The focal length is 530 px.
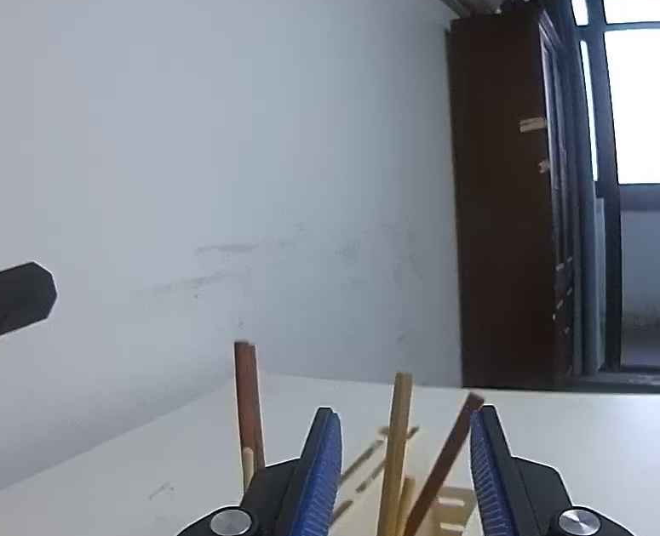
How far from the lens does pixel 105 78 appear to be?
34.02 inches

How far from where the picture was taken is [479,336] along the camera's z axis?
2318mm

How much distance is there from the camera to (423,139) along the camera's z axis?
6.636ft

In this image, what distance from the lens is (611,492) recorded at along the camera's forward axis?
47.0 centimetres

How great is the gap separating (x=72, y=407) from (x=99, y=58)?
24.22 inches

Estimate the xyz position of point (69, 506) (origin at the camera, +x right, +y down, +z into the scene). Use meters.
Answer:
(-0.349, 0.294, 0.566)

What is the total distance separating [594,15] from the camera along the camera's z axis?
8.984 feet

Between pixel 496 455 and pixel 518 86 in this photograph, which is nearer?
pixel 496 455

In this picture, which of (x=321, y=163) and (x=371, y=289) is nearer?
(x=321, y=163)

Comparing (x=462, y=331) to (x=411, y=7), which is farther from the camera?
(x=462, y=331)

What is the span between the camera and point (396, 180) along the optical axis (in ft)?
6.015

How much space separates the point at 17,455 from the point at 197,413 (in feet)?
1.104

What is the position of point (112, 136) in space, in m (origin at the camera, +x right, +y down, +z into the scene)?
(-0.405, -0.242, 0.889)

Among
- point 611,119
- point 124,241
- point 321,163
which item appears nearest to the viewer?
point 124,241

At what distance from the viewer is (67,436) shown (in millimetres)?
786

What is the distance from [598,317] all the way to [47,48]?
10.252 feet

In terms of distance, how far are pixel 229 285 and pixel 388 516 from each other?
3.261 feet

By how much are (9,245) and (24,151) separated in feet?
0.499

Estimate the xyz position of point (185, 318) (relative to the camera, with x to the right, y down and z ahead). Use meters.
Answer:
(-0.296, 0.099, 1.038)

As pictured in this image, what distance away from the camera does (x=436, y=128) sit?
2132 mm

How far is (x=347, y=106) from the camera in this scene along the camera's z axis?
1568 millimetres

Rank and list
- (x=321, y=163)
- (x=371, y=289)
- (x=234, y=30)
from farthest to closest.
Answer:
(x=371, y=289), (x=321, y=163), (x=234, y=30)

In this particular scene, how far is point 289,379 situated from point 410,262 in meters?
0.977
